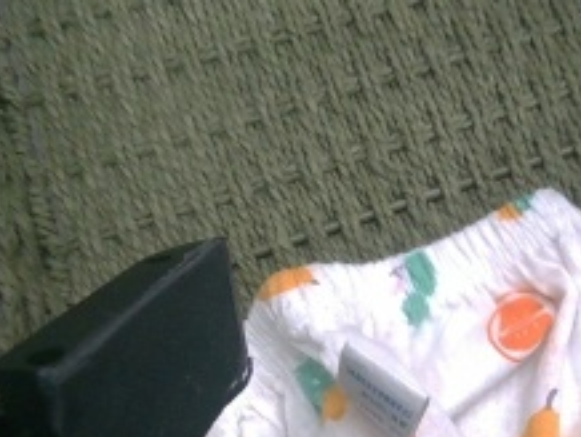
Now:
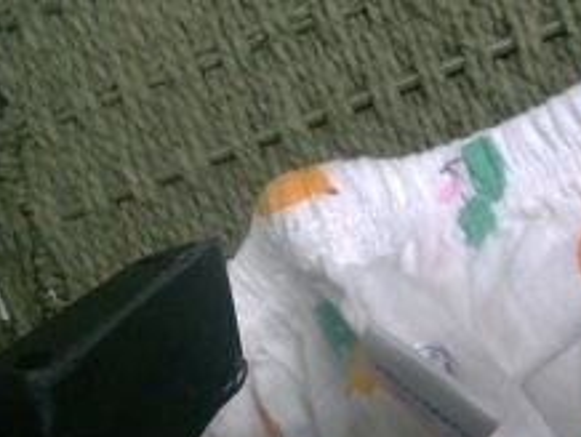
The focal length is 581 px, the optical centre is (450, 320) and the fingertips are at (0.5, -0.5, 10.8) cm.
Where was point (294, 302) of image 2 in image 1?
[278, 368]
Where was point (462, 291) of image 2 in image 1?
[405, 355]
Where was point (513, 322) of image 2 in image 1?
[442, 376]
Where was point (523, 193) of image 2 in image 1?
[448, 290]
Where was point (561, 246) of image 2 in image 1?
[475, 325]
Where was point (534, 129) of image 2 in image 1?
[455, 246]
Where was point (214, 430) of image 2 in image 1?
out of view
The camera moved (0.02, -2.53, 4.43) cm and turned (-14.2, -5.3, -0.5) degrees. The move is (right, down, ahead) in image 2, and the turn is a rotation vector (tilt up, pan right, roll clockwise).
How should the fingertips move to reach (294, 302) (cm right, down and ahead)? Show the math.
Match in image 1: (278, 368)
Lens distortion: small
With the camera's turn undone = (278, 368) rotated by (14.2, 5.3, 0.5) degrees = (334, 222)
Disparity in y = 222 − 302 = -80 px
Pixels from centre = 222 − 320 = -98 px
Depth = (focal length × move down − pixels from centre × move ahead) / disparity = (581 × (-2.53) − (-98) × 4.43) / (-80) = (-1469.93 − (-434.14)) / (-80) = -1035.79 / (-80) = 12.9 cm
Right of the camera = (x − centre x) × depth / focal length = (294 − 450) × 12.9 / 581 = -3.5 cm
Down from the camera = (y − centre y) × depth / focal length = (302 − 320) × 12.9 / 581 = -0.4 cm
Offset = (right, down, depth) − fingertips = (-3.5, -0.4, 12.9) − (0.5, -0.5, 10.8) = (-4.0, 0.1, 2.1) cm
Between the fingers? no
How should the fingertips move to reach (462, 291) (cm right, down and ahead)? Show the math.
Match in image 1: (405, 355)
Lens distortion: small
With the camera's turn undone = (405, 355) rotated by (14.2, 5.3, 0.5) degrees = (459, 210)
Disparity in y = 210 − 291 = -81 px
Pixels from centre = 210 − 320 = -110 px
Depth = (focal length × move down − pixels from centre × move ahead) / disparity = (581 × (-2.53) − (-110) × 4.43) / (-81) = (-1469.93 − (-487.3)) / (-81) = -982.63 / (-81) = 12.1 cm
Right of the camera = (x − centre x) × depth / focal length = (462 − 450) × 12.1 / 581 = 0.2 cm
Down from the camera = (y − centre y) × depth / focal length = (291 − 320) × 12.1 / 581 = -0.6 cm
Offset = (right, down, depth) − fingertips = (0.2, -0.6, 12.1) − (0.5, -0.5, 10.8) = (-0.3, -0.1, 1.3) cm
Between the fingers? maybe
